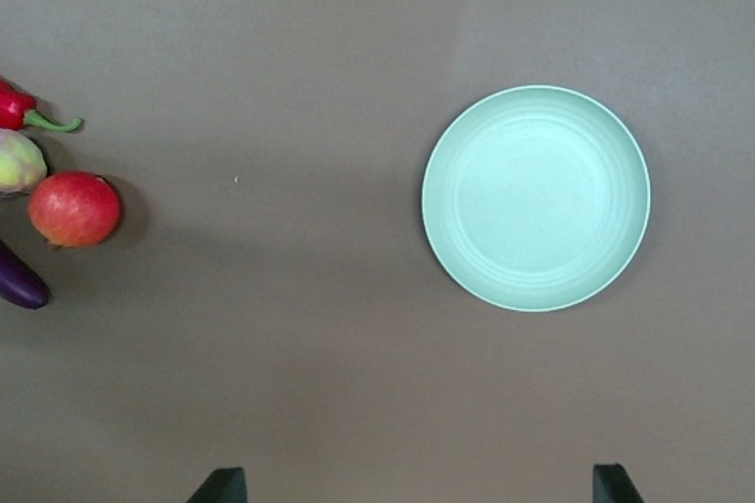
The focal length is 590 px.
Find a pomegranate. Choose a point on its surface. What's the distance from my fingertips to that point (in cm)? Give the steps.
Where the fingertips would meet: pixel (420, 476), depth ≈ 16.4 cm
Pomegranate: pixel (75, 208), depth ≈ 57.5 cm
Forward = object depth - fingertip depth = 57.5 - 16.4 = 41.1 cm
Right of the fingertips ≈ -36.8 cm
Down from the fingertips ≈ -11.2 cm
Distance = √(forward² + right² + down²) = √(41.1² + (-36.8)² + (-11.2)²) = 56.3 cm
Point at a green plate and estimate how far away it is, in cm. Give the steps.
Pixel: (538, 196)
Edges: (421, 199), (649, 199)
Apparent span = 649 - 421 = 228 px
True span ≈ 22.4 cm
Distance = focal length · true span / apparent span = 590 · 22.4 / 228 = 58.0 cm
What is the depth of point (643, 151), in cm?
58.3
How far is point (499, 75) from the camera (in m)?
0.577
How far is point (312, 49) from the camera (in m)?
0.585
